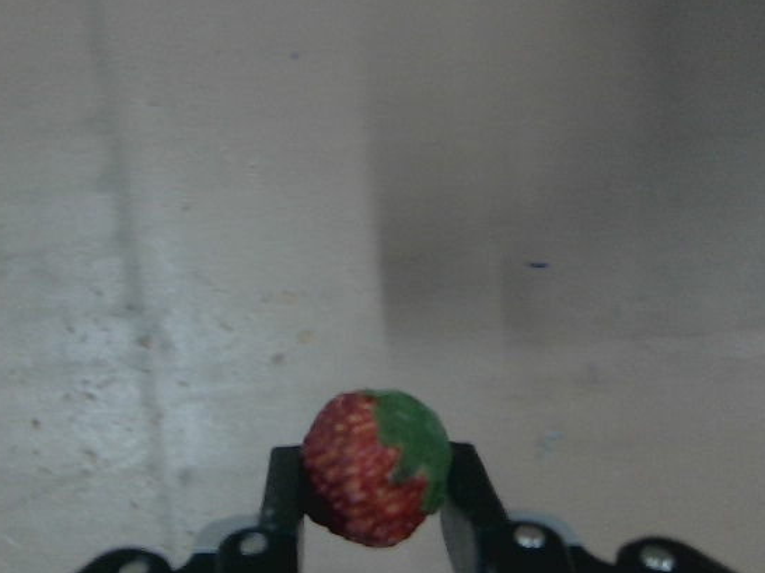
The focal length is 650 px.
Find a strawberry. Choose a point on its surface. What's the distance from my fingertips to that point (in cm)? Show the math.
Where the fingertips would meet: pixel (372, 488), depth ≈ 16.0 cm
Strawberry: pixel (374, 447), depth ≈ 13.7 cm
Forward = object depth − fingertip depth = 13.7 − 16.0 = -2.3 cm
Right of the fingertips ≈ -0.1 cm
Down from the fingertips ≈ -1.7 cm
Straight-line distance = √(forward² + right² + down²) = √((-2.3)² + (-0.1)² + (-1.7)²) = 2.9 cm
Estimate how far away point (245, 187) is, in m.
0.212
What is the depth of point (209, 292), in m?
0.218
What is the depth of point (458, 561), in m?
0.141
